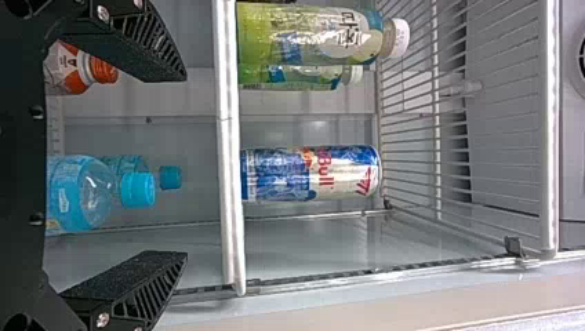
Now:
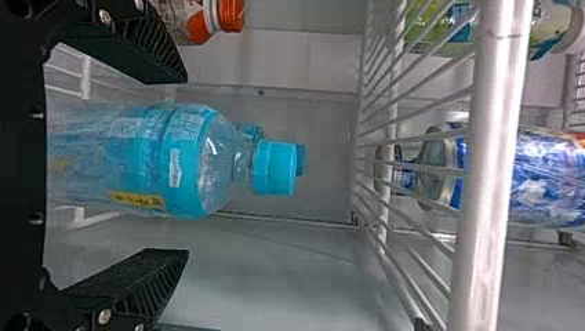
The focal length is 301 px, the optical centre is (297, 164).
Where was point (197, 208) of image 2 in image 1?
[86, 224]
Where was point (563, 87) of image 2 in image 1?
[375, 99]
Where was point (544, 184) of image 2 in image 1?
[285, 179]
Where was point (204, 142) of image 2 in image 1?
[84, 181]
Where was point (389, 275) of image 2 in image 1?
hidden
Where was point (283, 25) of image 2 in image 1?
hidden
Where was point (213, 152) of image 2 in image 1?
[92, 185]
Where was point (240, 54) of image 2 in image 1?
[124, 90]
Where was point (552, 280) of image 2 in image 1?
[356, 233]
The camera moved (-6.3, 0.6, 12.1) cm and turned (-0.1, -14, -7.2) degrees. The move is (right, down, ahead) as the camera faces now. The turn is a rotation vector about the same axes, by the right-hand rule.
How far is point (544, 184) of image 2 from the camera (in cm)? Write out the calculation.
In image 1: (285, 179)
Lens distortion: small
Without the rotation = (285, 179) rotated by (0.1, 14, 7.2) degrees = (357, 182)
Shift in x = 357 - 544 = -187 px
Pixels from centre = 357 - 297 = 60 px
Depth = (focal length · move right - pixels from centre · move ahead) / shift = (301 · (-6.3) - 60 · 12.1) / (-187) = (-1896.3 - 726) / (-187) = -2622.3 / (-187) = 14.0 cm
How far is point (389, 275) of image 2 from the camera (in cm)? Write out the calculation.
In image 1: hidden, so can't triangulate
Depth by eye ≈ 22.9 cm
